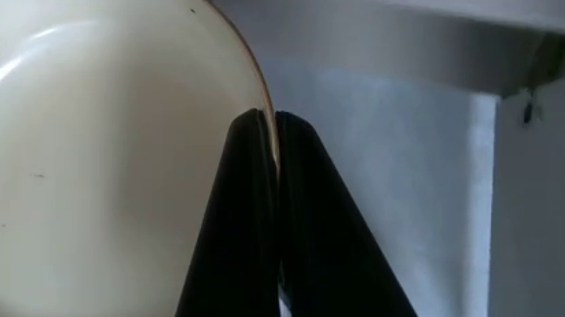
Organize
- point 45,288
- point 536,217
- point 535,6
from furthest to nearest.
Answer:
point 536,217
point 535,6
point 45,288

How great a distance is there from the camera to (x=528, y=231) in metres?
0.489

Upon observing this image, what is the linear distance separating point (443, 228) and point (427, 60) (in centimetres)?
27.2

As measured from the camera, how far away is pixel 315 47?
2.079 ft

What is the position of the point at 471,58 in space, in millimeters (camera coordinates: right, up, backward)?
(243, 131, -602)

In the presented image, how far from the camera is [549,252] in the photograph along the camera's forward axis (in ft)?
1.441

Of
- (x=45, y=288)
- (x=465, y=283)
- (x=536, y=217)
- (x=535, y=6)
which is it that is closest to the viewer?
(x=45, y=288)

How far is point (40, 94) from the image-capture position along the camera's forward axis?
0.570 ft

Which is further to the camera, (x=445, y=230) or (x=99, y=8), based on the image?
(x=445, y=230)

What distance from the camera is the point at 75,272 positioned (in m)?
0.163

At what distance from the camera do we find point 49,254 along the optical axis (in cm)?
16.5

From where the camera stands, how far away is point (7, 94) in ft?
0.569

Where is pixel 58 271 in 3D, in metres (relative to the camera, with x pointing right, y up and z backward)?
(-0.084, -0.043, -0.164)

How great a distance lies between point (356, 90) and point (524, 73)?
0.765ft

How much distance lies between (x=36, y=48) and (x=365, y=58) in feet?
1.667

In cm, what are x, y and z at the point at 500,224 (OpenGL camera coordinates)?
(26.1, -7.9, -57.4)

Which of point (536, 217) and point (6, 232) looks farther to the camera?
point (536, 217)

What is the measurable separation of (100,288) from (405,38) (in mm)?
548

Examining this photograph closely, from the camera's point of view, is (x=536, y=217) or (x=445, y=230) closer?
(x=536, y=217)

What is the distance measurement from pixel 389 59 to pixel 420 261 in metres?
0.327

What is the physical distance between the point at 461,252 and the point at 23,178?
68.6 cm

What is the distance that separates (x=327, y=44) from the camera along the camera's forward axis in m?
0.631

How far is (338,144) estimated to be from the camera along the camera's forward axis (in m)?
0.749
